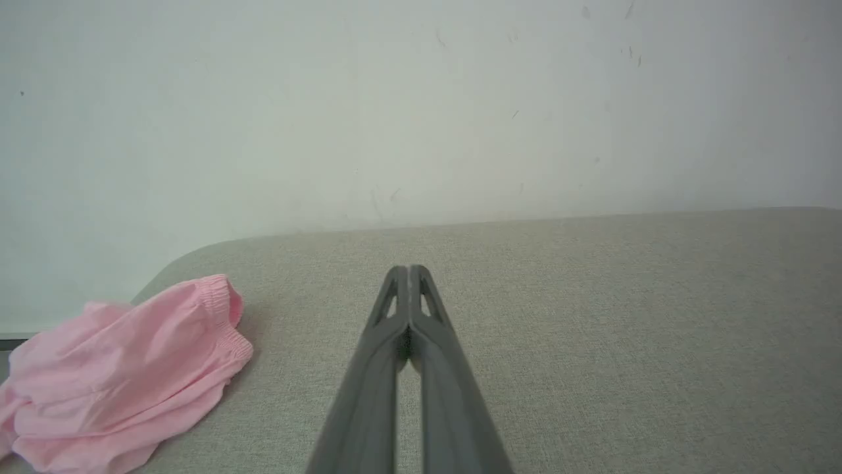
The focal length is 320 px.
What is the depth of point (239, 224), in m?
0.607
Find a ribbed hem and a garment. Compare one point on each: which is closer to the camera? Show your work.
Ribbed hem: at (220, 297), depth: about 25.3 cm
Garment: at (115, 382), depth: about 19.4 cm
Comparison: 19.4 < 25.3
Closer: garment
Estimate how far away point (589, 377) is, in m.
0.235
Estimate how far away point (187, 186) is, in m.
0.559
